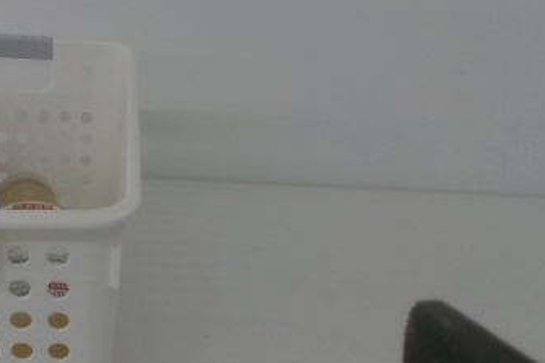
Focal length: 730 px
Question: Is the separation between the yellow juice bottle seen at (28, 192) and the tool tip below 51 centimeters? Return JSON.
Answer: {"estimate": true}

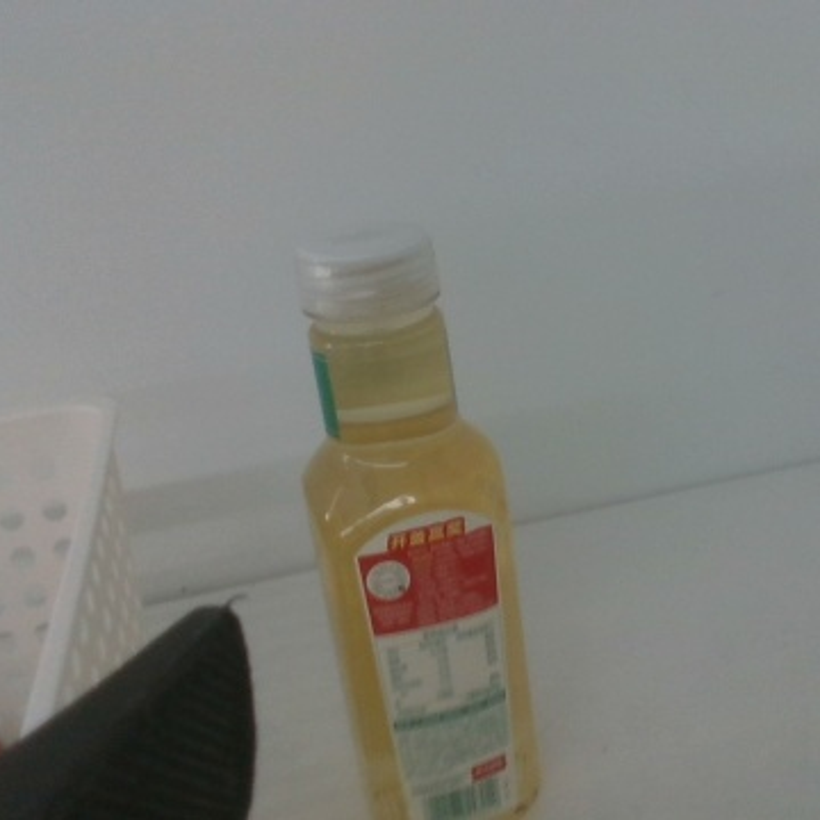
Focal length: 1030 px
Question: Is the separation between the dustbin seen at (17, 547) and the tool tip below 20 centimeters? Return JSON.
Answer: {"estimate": false}

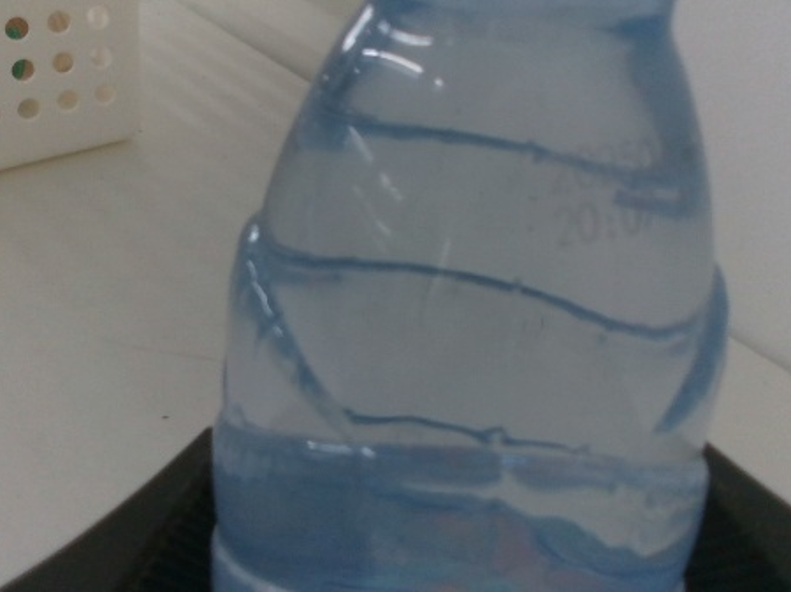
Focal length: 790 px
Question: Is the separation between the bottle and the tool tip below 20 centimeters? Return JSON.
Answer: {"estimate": true}

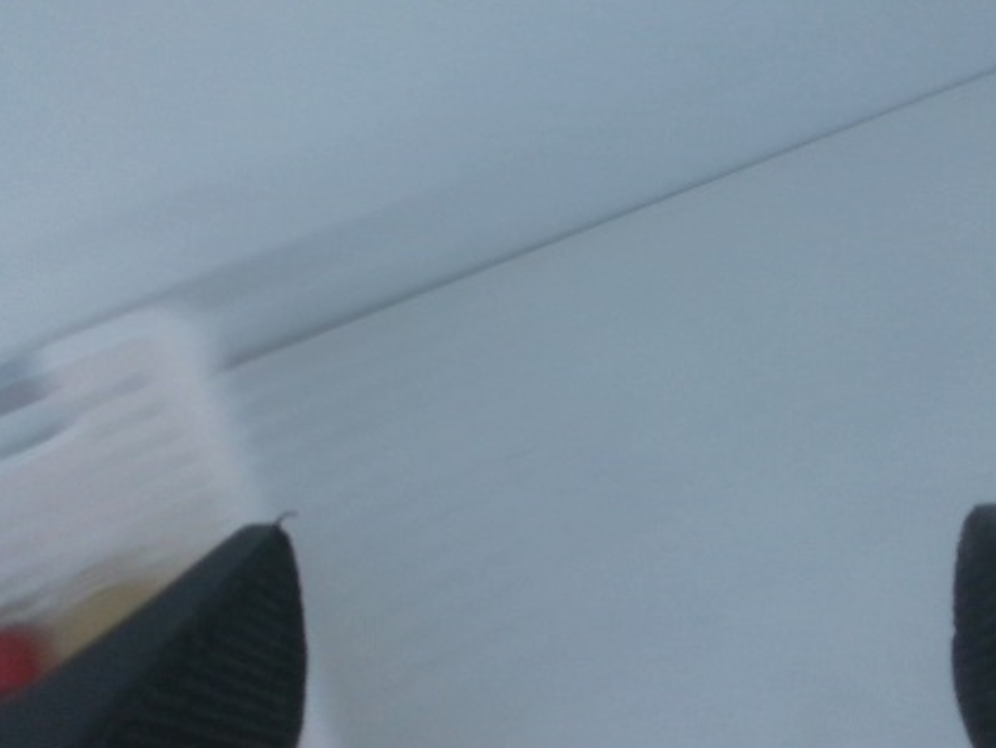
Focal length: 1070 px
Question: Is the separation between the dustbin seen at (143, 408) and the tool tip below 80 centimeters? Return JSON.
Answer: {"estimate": true}

